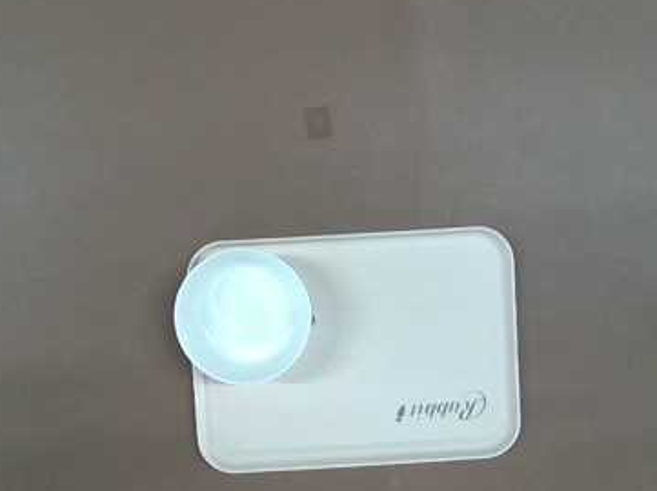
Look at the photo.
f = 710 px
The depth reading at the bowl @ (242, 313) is 647 mm.
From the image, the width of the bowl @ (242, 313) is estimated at 120 mm.
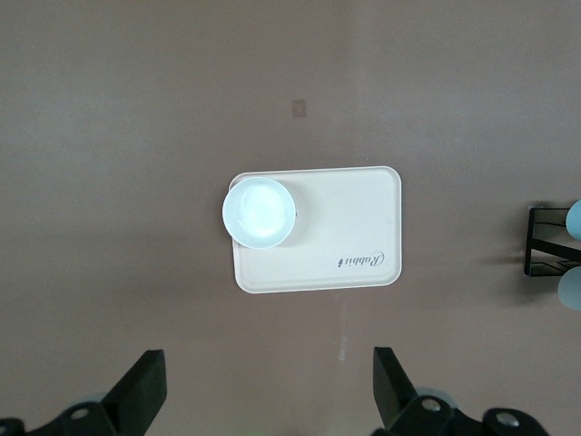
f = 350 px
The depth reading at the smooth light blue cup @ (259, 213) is 612 mm.
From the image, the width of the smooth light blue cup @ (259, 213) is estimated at 120 mm.
